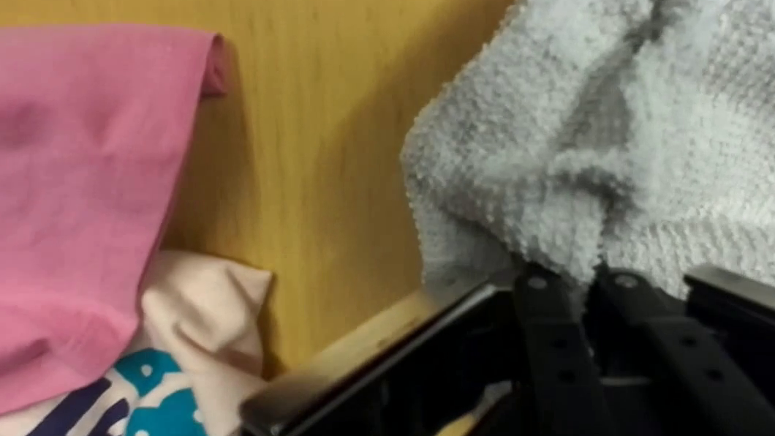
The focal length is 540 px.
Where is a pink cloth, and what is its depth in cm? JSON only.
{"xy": [99, 85], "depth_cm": 16.9}
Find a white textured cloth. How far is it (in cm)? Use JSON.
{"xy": [664, 54], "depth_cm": 13.7}
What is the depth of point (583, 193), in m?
0.13
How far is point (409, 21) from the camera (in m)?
0.19
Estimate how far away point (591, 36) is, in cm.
13.8
